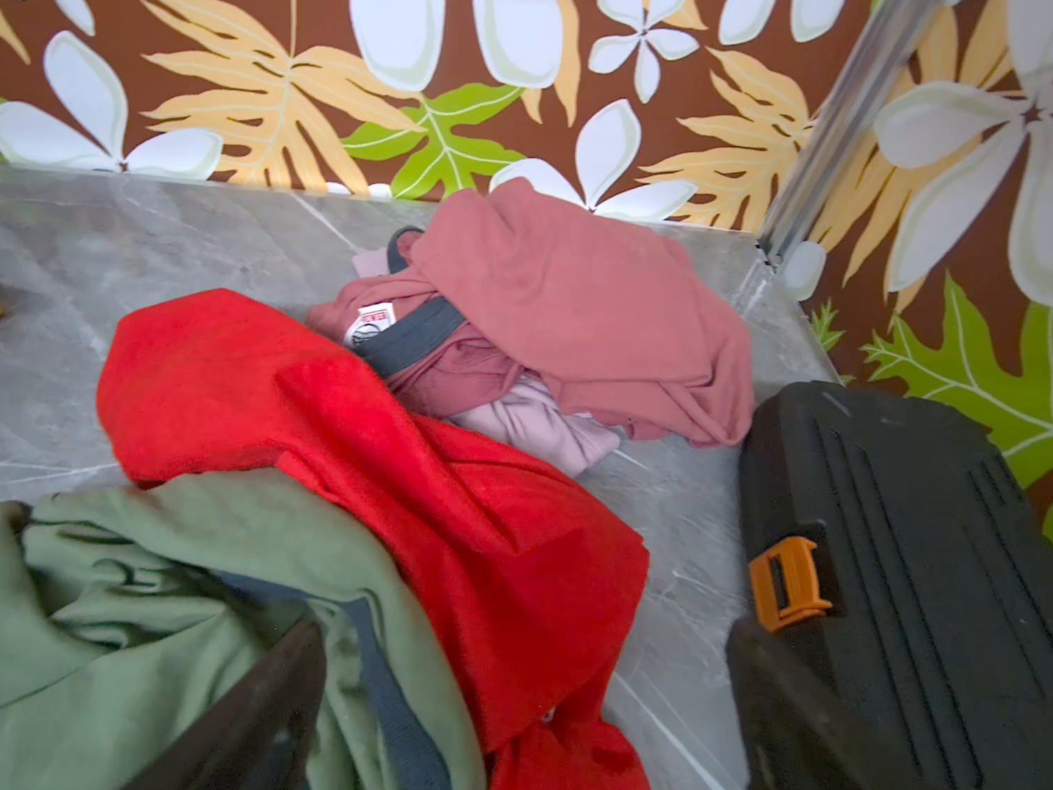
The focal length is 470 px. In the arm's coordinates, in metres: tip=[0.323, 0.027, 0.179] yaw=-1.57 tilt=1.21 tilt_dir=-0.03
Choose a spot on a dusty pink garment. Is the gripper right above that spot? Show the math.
Dusty pink garment: at (578, 289)
Where the gripper would land: (492, 736)
Error right in the picture ≈ 0.048 m
Error up in the picture ≈ 0.230 m
Picture right, in the arm's axes = (cos(yaw), sin(yaw)) = (cos(-1.57), sin(-1.57)) = (0.001, -1.000)
Picture up, in the arm's axes = (-sin(yaw), cos(yaw)) = (1.000, 0.001)
Move = error right · picture right + error up · picture up = 0.048 · (0.001, -1.000) + 0.230 · (1.000, 0.001) = (0.230, -0.048) m
Target = tip + move = (0.323, 0.027) + (0.230, -0.048) = (0.553, -0.021) m
Distance to move = √(0.230² + (-0.048)²) = 0.235 m
Lined up (within 0.02 m)? 0.235 ≥ 0.02, so no
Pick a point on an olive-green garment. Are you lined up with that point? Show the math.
Olive-green garment: at (41, 657)
Where the gripper would land: (492, 736)
Error right in the picture ≈ -0.168 m
Error up in the picture ≈ 0.020 m
Picture right, in the arm's axes = (cos(yaw), sin(yaw)) = (cos(-1.57), sin(-1.57)) = (0.001, -1.000)
Picture up, in the arm's axes = (-sin(yaw), cos(yaw)) = (1.000, 0.001)
Move = error right · picture right + error up · picture up = -0.168 · (0.001, -1.000) + 0.020 · (1.000, 0.001) = (0.020, 0.168) m
Target = tip + move = (0.323, 0.027) + (0.020, 0.168) = (0.343, 0.195) m
Distance to move = √(0.020² + 0.168²) = 0.169 m
Lined up (within 0.02 m)? 0.169 ≥ 0.02, so no
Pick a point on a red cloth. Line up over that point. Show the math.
Red cloth: at (228, 389)
Where the gripper would land: (492, 736)
Error right in the picture ≈ -0.138 m
Error up in the picture ≈ 0.129 m
Picture right, in the arm's axes = (cos(yaw), sin(yaw)) = (cos(-1.57), sin(-1.57)) = (0.001, -1.000)
Picture up, in the arm's axes = (-sin(yaw), cos(yaw)) = (1.000, 0.001)
Move = error right · picture right + error up · picture up = -0.138 · (0.001, -1.000) + 0.129 · (1.000, 0.001) = (0.129, 0.138) m
Target = tip + move = (0.323, 0.027) + (0.129, 0.138) = (0.452, 0.165) m
Distance to move = √(0.129² + 0.138²) = 0.189 m
Lined up before moving (within 0.02 m)? 0.189 ≥ 0.02, so no
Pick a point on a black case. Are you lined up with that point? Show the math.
Black case: at (957, 655)
Where the gripper would land: (492, 736)
Error right in the picture ≈ 0.200 m
Error up in the picture ≈ 0.028 m
Picture right, in the arm's axes = (cos(yaw), sin(yaw)) = (cos(-1.57), sin(-1.57)) = (0.001, -1.000)
Picture up, in the arm's axes = (-sin(yaw), cos(yaw)) = (1.000, 0.001)
Move = error right · picture right + error up · picture up = 0.200 · (0.001, -1.000) + 0.028 · (1.000, 0.001) = (0.028, -0.200) m
Target = tip + move = (0.323, 0.027) + (0.028, -0.200) = (0.351, -0.173) m
Distance to move = √(0.028² + (-0.200)²) = 0.202 m
Lined up (within 0.02 m)? 0.202 ≥ 0.02, so no
